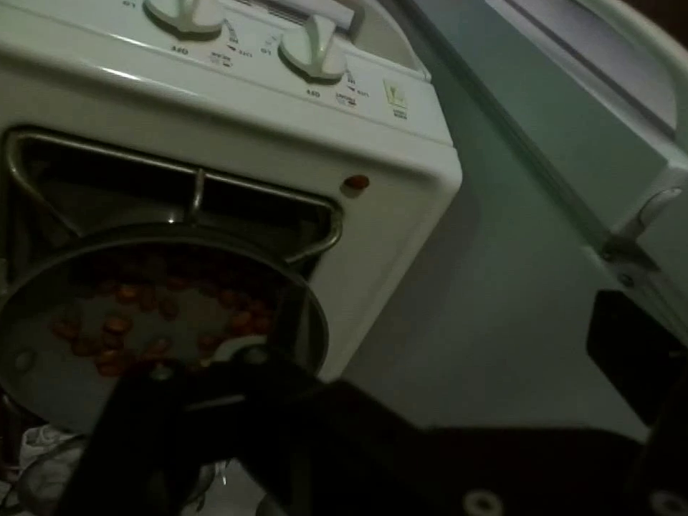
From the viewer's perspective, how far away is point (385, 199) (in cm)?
38.3

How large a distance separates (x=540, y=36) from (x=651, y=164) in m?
0.183

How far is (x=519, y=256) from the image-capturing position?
0.368m

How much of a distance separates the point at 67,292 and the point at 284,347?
0.887ft

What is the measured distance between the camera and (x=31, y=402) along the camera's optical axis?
1.199 feet

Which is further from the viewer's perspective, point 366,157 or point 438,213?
point 438,213

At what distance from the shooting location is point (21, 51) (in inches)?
10.87

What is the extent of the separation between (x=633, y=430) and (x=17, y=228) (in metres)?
0.392

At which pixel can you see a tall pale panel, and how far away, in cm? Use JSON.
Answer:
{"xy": [498, 287], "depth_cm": 38.3}

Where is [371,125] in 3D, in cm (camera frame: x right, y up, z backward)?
(1.9, 9.2, -36.8)

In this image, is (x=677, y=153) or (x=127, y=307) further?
(x=127, y=307)

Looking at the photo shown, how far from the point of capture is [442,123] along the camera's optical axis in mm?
412

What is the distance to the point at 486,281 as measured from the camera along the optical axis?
395 millimetres

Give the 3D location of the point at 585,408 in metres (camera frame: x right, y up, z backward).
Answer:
(0.138, -0.086, -0.299)

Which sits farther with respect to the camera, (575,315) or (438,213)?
(438,213)

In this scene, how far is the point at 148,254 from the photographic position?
0.332 meters

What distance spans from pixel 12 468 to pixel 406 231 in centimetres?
39.4

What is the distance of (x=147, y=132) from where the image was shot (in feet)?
1.047
